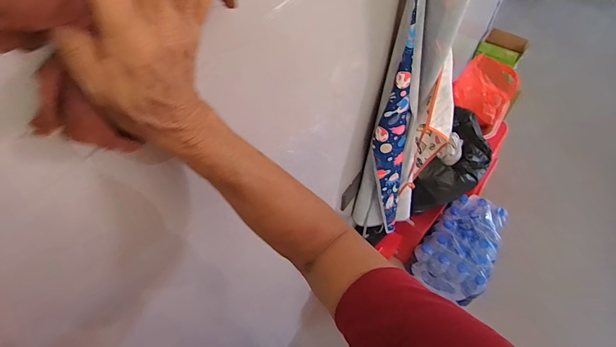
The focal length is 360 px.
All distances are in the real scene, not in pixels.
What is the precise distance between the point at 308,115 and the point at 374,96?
147 millimetres

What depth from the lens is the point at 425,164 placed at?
95.9 centimetres

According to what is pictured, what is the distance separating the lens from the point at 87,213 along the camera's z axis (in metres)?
0.29

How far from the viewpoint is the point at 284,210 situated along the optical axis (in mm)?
335

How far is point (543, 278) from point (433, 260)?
0.63m

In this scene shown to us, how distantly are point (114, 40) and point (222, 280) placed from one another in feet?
4.10

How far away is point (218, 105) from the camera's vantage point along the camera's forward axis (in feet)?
2.58

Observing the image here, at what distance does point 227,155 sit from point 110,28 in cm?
11.8

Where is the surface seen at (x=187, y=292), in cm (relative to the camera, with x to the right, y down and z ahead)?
(-43.5, 43.1, 130.3)

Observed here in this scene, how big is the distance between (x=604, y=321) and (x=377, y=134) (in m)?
1.31

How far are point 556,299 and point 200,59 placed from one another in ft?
5.42

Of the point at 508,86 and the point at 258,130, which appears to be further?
the point at 508,86

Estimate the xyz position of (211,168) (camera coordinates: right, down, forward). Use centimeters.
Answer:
(-7.5, -0.4, 28.1)

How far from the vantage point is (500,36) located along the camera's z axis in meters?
1.71

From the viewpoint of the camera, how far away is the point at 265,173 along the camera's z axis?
1.052ft

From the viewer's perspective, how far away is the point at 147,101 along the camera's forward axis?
0.744 feet

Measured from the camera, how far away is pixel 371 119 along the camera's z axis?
31.41 inches

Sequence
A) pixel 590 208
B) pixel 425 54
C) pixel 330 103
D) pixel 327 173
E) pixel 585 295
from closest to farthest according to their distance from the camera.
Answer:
pixel 425 54 → pixel 330 103 → pixel 327 173 → pixel 590 208 → pixel 585 295

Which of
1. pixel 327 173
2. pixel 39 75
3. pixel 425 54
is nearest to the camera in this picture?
pixel 39 75

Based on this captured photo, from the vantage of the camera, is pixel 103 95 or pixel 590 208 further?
pixel 590 208

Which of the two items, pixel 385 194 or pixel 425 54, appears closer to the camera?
pixel 425 54

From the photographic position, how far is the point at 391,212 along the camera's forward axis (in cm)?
101.0

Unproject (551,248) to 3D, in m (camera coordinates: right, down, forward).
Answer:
(0.973, 0.298, 1.444)
